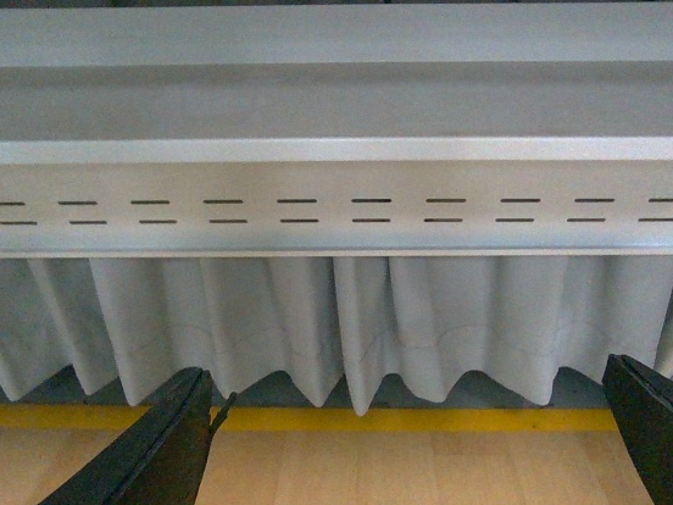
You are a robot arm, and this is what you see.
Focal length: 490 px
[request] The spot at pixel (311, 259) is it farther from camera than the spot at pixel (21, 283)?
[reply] no
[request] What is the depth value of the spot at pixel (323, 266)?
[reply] 70.0 cm
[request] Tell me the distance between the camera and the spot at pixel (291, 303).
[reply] 71.4 cm
